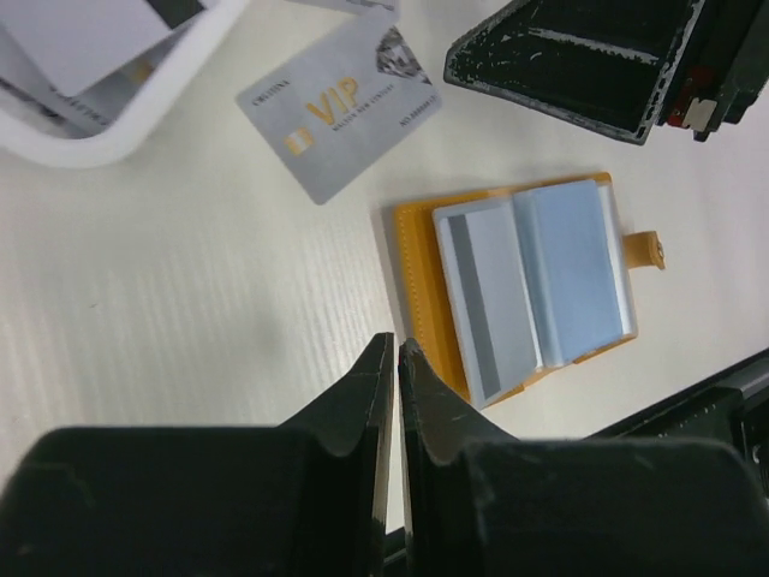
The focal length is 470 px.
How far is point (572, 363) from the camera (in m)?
0.271
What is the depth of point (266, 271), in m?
0.188
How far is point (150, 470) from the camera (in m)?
0.033
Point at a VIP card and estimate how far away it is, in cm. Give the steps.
Pixel: (356, 93)
Edge pixels: (308, 49), (387, 150)
Apparent span = sqrt((387 - 308)^2 + (150 - 49)^2) = 128 px
True span ≈ 5.3 cm
Depth = focal length * true span / apparent span = 470 * 5.3 / 128 = 19.5 cm
